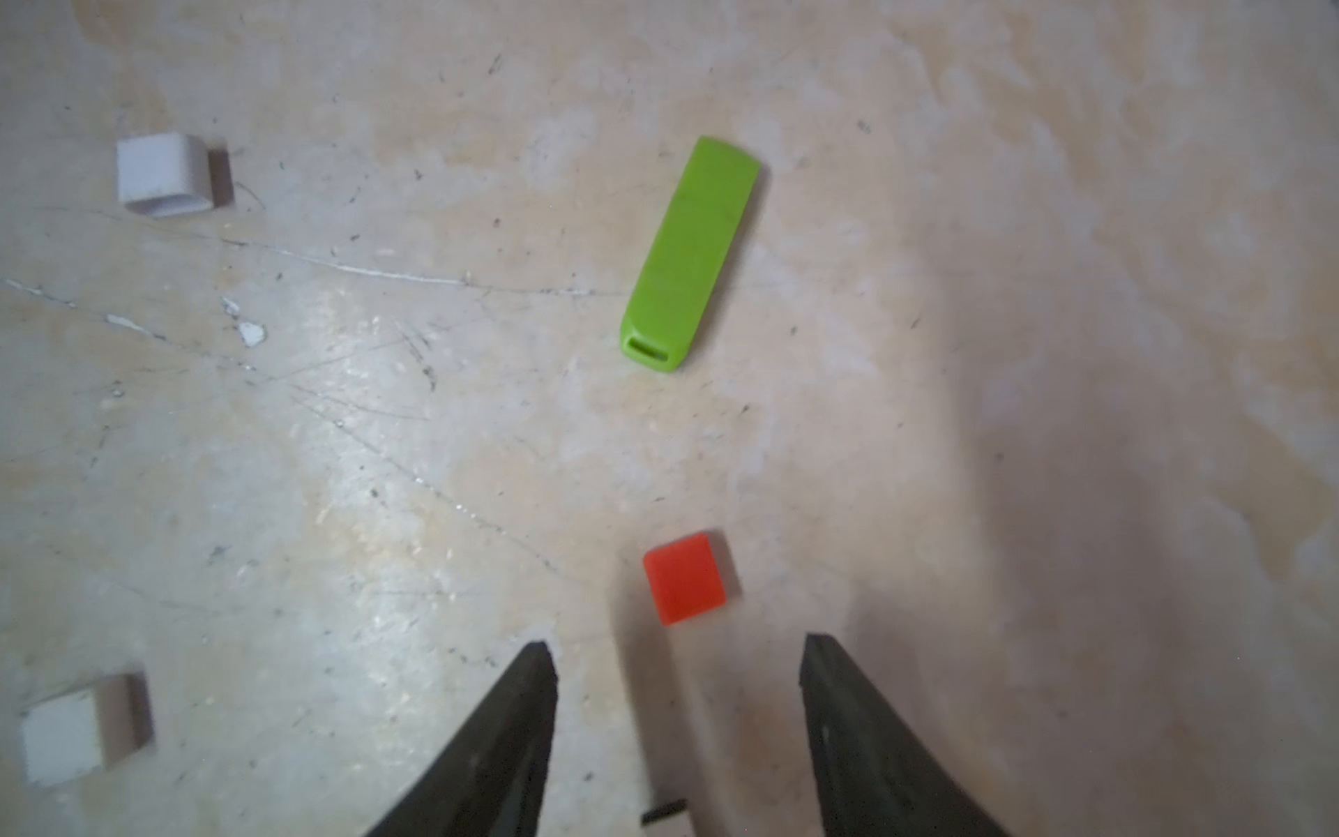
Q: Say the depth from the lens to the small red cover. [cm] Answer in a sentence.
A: The small red cover has a depth from the camera of 11.7 cm.
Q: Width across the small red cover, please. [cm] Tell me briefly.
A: The small red cover is roughly 1.7 cm across.
